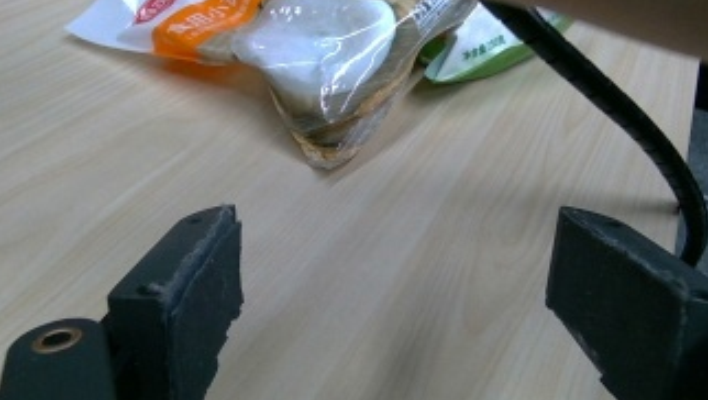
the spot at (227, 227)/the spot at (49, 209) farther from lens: the spot at (49, 209)
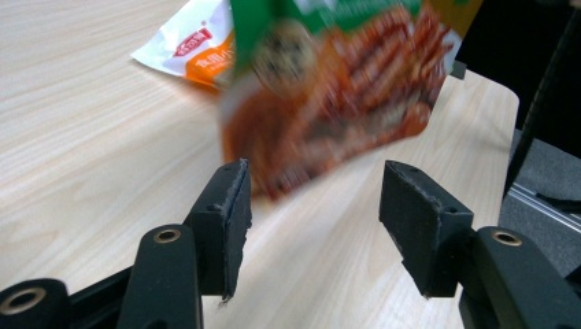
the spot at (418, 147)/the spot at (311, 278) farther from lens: the spot at (418, 147)
